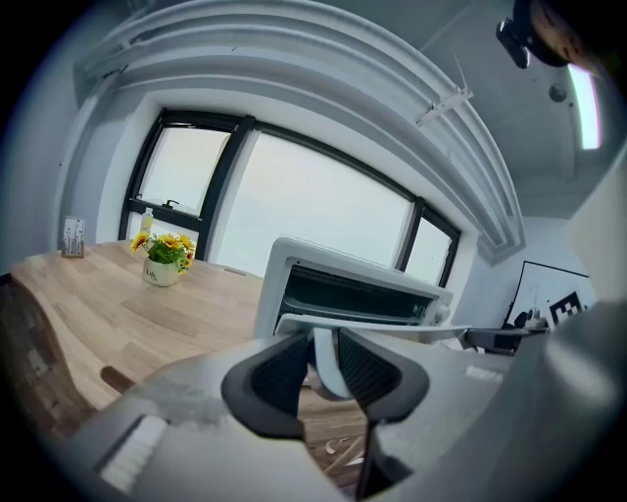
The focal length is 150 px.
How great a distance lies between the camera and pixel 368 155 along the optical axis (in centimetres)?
98.2

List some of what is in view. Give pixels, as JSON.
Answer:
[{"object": "door handle", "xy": [326, 365]}]

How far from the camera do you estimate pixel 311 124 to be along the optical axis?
2.699 ft

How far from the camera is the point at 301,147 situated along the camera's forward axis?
40.21 inches

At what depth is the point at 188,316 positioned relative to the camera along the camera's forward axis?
0.30m

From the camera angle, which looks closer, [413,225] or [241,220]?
[241,220]

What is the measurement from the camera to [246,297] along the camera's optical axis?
51.6cm

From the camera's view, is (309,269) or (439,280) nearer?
(309,269)

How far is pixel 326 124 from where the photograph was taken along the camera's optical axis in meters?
0.79

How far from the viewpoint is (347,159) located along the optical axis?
1.07 meters

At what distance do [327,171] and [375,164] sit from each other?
405 mm

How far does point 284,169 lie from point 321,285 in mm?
1095

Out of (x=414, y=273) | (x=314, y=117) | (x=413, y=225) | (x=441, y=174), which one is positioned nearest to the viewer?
(x=314, y=117)

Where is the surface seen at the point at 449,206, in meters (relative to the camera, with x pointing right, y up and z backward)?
(1.271, 0.459, -1.107)

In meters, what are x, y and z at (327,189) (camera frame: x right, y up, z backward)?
(0.084, 0.513, -1.120)

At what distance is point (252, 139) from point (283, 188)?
48.2 cm

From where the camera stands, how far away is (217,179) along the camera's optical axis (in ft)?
2.83

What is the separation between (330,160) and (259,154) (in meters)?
0.57
